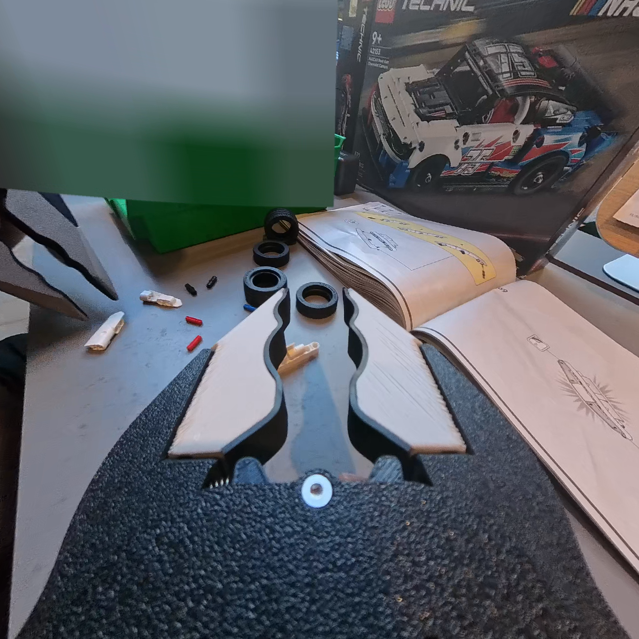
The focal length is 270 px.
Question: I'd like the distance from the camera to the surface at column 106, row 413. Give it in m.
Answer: 0.182 m.

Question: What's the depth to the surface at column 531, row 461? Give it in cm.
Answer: 6.1 cm.

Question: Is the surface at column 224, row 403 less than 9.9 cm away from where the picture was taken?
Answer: Yes.

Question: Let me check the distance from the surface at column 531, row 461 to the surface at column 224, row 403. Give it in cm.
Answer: 7.6 cm.

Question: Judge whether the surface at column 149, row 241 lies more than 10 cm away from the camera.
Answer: Yes.

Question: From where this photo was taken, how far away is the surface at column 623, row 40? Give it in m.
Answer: 0.223 m.

